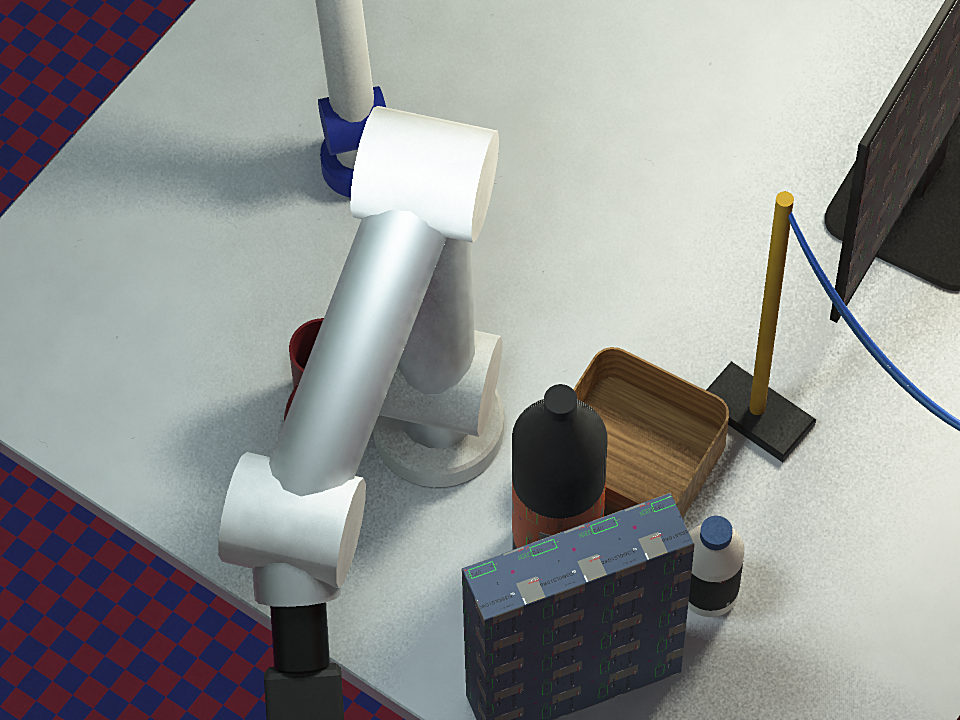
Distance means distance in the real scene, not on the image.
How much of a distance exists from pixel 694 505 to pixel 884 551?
191mm

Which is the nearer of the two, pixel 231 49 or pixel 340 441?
pixel 340 441

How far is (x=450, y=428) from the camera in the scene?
3275 millimetres

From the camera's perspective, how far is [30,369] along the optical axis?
11.252 feet

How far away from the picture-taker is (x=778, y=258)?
3.107 metres

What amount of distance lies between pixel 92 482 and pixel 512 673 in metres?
0.517

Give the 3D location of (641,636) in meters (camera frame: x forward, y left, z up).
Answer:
(3.147, -0.149, -0.256)

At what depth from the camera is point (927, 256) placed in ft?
11.384

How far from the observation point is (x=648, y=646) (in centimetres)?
317.5

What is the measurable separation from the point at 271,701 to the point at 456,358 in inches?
15.21

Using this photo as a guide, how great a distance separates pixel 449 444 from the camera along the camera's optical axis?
10.958ft

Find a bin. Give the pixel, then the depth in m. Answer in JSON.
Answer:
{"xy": [652, 429], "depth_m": 3.386}

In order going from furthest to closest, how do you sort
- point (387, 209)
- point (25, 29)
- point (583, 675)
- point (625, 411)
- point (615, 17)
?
point (25, 29) > point (615, 17) > point (625, 411) > point (583, 675) > point (387, 209)

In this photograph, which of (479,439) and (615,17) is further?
(615,17)

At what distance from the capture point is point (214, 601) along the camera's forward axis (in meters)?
4.114

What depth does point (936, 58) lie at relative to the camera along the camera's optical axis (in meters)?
3.150

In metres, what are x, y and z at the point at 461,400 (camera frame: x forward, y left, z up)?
(3.240, 0.018, -0.039)

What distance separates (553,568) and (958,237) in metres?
0.711
